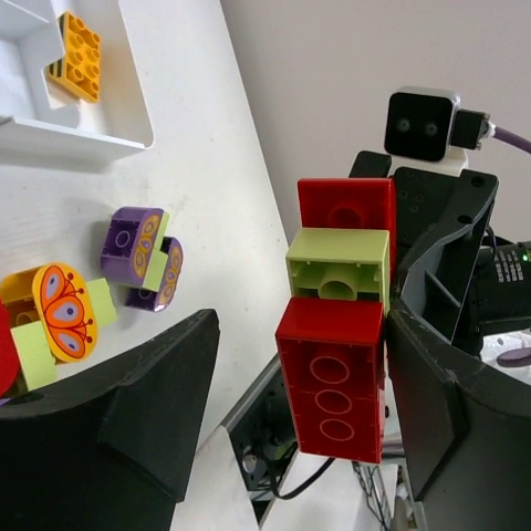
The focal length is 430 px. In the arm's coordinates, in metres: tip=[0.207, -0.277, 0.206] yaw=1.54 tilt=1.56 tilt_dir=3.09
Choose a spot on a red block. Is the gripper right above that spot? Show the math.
Red block: pixel (330, 349)
Going straight down, the gripper lands: left of the image
Error right in the image ≈ -0.007 m (measured parallel to the ground, though from here the point appears right of the landing spot)
Error up in the image ≈ -0.017 m
Image right, in the arm's axes = (cos(yaw), sin(yaw)) = (cos(1.54), sin(1.54)) = (0.031, 1.000)
Image up, in the arm's axes = (-sin(yaw), cos(yaw)) = (-1.000, 0.031)
Move = error right × image right + error up × image up = -0.007 × (0.031, 1.000) + (-0.017) × (-1.000, 0.031) = (0.017, -0.008) m
Goal = tip + move = (0.207, -0.277) + (0.017, -0.008) = (0.224, -0.285) m
Length of the move = √(0.017² + (-0.008)²) = 0.019 m
Lined up (within 0.02 m)? 0.019 < 0.02, so yes
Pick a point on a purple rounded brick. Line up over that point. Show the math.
Purple rounded brick: pixel (131, 237)
Going straight down, the gripper lands: left of the image
Error right in the image ≈ 0.052 m
Error up in the image ≈ 0.141 m
Image right, in the arm's axes = (cos(yaw), sin(yaw)) = (cos(1.54), sin(1.54)) = (0.031, 1.000)
Image up, in the arm's axes = (-sin(yaw), cos(yaw)) = (-1.000, 0.031)
Move = error right × image right + error up × image up = 0.052 × (0.031, 1.000) + 0.141 × (-1.000, 0.031) = (-0.139, 0.056) m
Goal = tip + move = (0.207, -0.277) + (-0.139, 0.056) = (0.068, -0.221) m
Length of the move = √((-0.139)² + 0.056²) = 0.150 m
Lined up already (within 0.02 m)? 0.150 ≥ 0.02, so no
